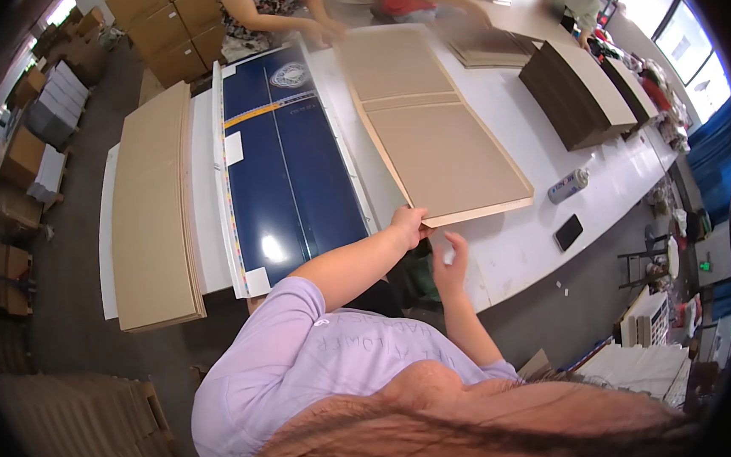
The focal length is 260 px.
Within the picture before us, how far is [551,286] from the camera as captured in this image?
4.218ft

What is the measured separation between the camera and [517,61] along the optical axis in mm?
944

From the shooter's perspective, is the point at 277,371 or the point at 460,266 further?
the point at 460,266

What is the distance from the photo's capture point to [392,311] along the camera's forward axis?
0.657m

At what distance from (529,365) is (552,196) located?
0.972 metres

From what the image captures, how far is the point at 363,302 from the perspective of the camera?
2.105 feet

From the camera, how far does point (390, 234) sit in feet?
1.516

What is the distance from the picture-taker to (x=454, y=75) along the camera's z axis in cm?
83.6

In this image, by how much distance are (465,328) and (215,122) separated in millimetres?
933

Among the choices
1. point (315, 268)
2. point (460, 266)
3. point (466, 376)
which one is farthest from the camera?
point (460, 266)

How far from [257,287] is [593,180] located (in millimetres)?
1302

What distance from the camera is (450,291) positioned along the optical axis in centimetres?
49.8

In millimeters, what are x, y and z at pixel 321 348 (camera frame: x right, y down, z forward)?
(-49, 137, 271)

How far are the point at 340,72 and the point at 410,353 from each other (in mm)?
924

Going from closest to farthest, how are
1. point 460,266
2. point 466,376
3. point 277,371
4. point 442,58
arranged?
point 277,371 → point 466,376 → point 460,266 → point 442,58

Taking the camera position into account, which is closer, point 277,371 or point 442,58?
point 277,371

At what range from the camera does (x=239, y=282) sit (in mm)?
607

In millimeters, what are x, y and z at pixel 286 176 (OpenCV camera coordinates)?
(-225, -148, 715)

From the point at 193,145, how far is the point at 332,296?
78.4 cm

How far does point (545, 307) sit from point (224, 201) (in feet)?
5.826

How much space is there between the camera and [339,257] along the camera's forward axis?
40.0 cm

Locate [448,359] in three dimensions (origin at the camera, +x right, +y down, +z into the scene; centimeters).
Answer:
(11.0, 17.0, 29.8)
